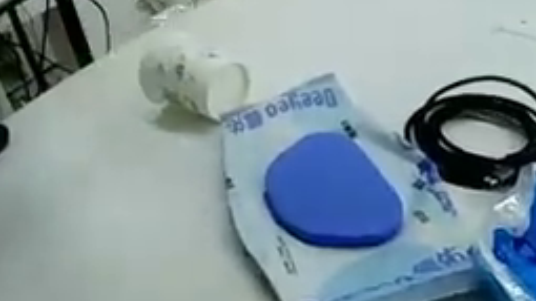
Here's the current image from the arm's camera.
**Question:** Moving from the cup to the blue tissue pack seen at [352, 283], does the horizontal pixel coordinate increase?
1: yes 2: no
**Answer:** 1

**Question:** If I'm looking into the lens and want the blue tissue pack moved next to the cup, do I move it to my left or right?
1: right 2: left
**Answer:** 1

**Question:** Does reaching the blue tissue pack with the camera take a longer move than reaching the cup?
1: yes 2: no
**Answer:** 2

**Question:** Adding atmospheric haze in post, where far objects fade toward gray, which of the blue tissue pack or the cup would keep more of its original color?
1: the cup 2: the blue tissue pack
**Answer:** 2

